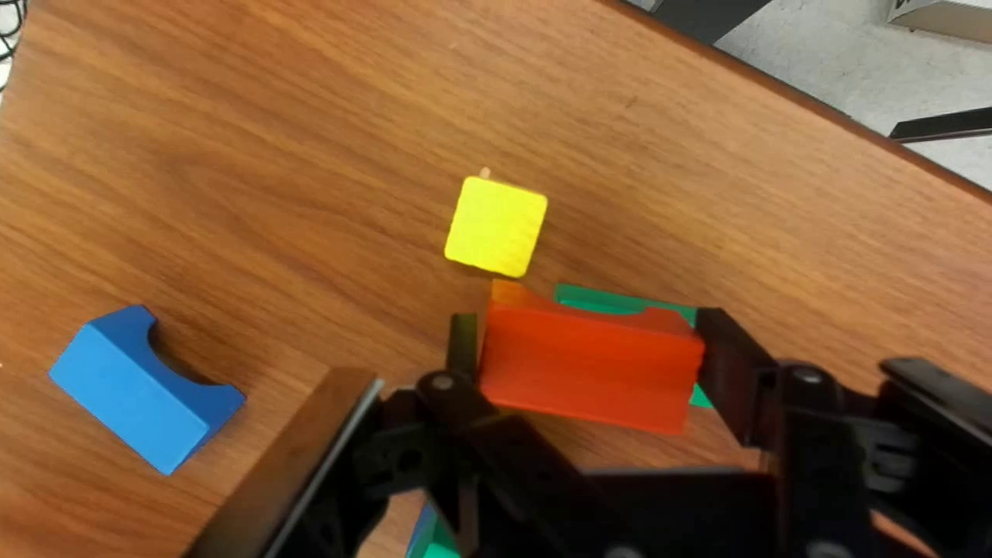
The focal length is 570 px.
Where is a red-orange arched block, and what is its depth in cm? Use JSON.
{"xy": [573, 363], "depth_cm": 15.9}
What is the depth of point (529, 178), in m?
0.22
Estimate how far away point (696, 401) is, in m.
0.21
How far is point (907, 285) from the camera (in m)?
0.22
